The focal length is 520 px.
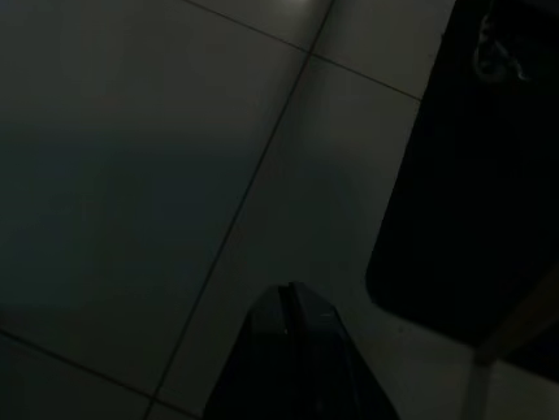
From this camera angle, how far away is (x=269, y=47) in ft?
2.794

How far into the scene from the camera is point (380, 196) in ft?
2.581

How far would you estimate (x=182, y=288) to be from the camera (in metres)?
0.672

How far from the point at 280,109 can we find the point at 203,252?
262mm

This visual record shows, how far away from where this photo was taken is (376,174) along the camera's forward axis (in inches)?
31.51

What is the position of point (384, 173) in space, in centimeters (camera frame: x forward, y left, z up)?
(80.4, -15.7, 5.4)

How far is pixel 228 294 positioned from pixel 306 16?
0.489m

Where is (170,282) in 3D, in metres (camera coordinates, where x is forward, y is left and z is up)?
(0.671, 0.143, -0.096)

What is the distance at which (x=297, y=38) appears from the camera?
865 millimetres

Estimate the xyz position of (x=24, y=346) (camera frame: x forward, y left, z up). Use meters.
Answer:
(0.605, 0.311, -0.166)

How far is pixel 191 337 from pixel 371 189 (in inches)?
13.50

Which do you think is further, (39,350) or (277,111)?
(277,111)

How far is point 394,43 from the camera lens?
89.2 cm

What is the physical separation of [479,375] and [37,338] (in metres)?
0.576

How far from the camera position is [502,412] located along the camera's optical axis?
68.8 cm

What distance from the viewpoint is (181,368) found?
24.88 inches

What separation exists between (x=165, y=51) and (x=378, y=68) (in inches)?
13.52

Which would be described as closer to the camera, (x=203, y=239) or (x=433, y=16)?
(x=203, y=239)

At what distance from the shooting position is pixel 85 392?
60.1cm

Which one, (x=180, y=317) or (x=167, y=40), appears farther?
(x=167, y=40)
